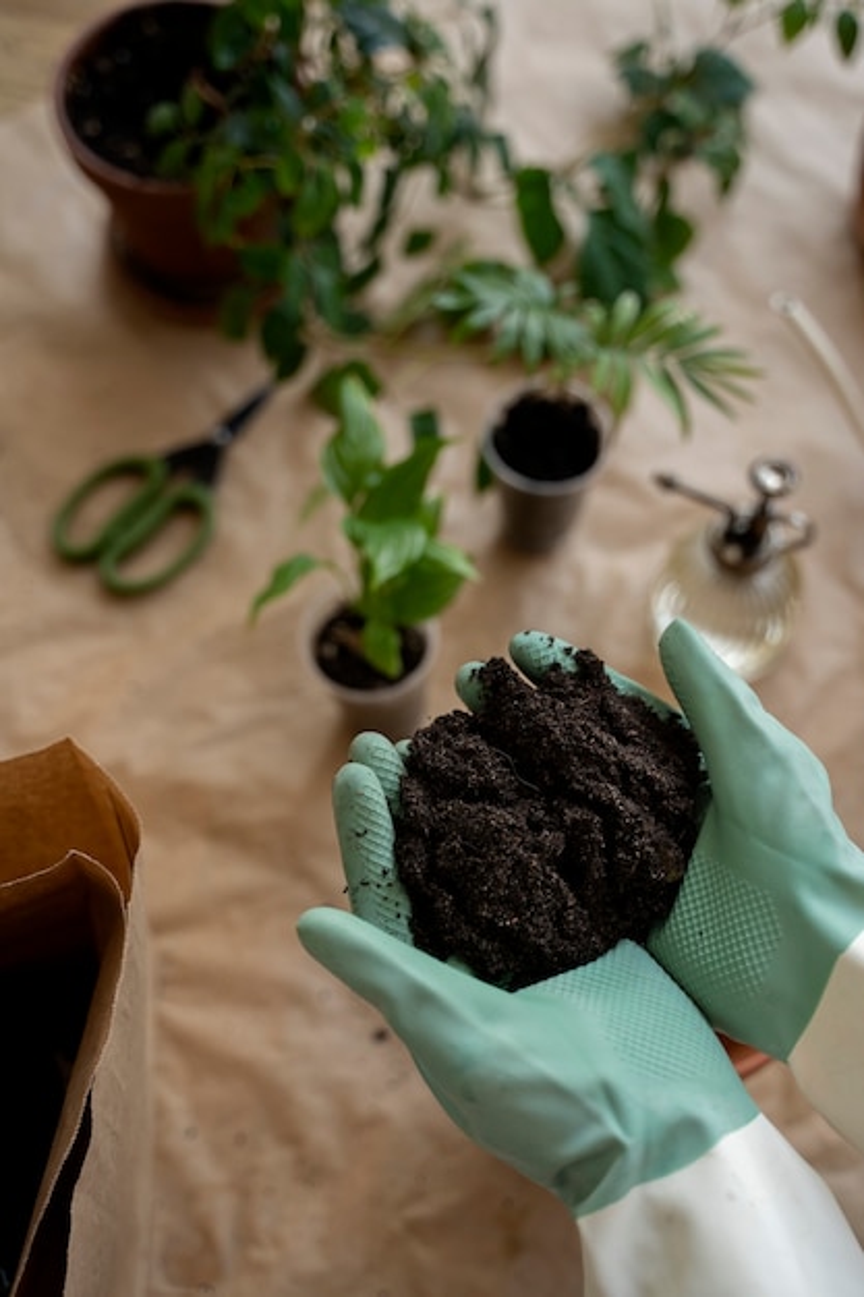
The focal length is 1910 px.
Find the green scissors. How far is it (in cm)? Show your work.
Position in the image: (152, 506)
Edge pixels: (69, 562), (272, 390)
Size in the image = √((272 - 69)² + (562 - 390)²) = 266 px
Actual size ≈ 16.3 cm
Depth = focal length · actual size / size in the image = 1910 · 16.3 / 266 = 117.0 cm
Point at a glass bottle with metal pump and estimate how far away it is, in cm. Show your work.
Position in the image: (738, 572)
Edge pixels: (722, 657), (761, 460)
Size in the image = √((761 - 722)² + (657 - 460)²) = 201 px
Actual size ≈ 11.5 cm
Depth = focal length · actual size / size in the image = 1910 · 11.5 / 201 = 109.3 cm
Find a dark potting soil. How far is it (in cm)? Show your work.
Position in the image: (545, 823)
Edge pixels: (438, 956), (645, 703)
Size in the image = √((645 - 438)² + (956 - 703)²) = 327 px
Actual size ≈ 14.2 cm
Depth = focal length · actual size / size in the image = 1910 · 14.2 / 327 = 82.9 cm
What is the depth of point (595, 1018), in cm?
80.8
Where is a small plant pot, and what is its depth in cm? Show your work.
Position in the image: (543, 460)
Edge pixels: (523, 552), (562, 388)
Size in the image = √((562 - 523)² + (552 - 388)²) = 169 px
Actual size ≈ 9.9 cm
Depth = focal length · actual size / size in the image = 1910 · 9.9 / 169 = 111.9 cm
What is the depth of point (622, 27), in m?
1.36
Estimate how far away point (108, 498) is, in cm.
118.5
